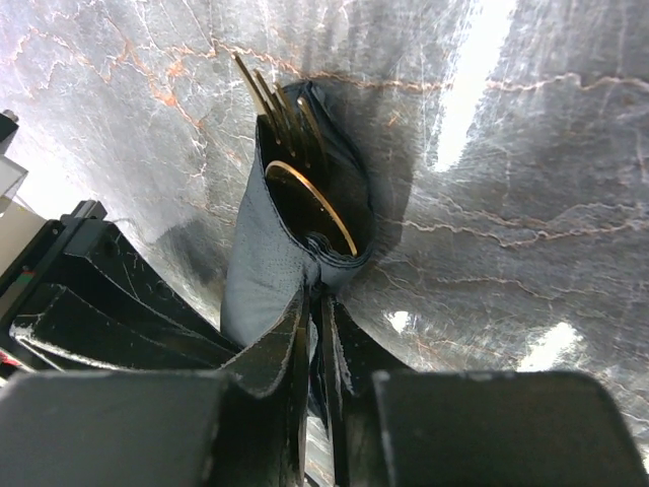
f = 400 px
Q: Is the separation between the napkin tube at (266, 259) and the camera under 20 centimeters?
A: Yes
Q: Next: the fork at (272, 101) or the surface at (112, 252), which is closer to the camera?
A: The fork at (272, 101)
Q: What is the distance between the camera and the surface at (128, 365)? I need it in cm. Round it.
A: Approx. 16 centimeters
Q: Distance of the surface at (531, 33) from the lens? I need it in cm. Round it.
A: Approx. 7 centimeters
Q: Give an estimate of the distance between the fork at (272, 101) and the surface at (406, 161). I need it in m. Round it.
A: Approx. 0.04 meters
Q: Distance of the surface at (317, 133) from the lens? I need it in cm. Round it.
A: Approx. 10 centimeters
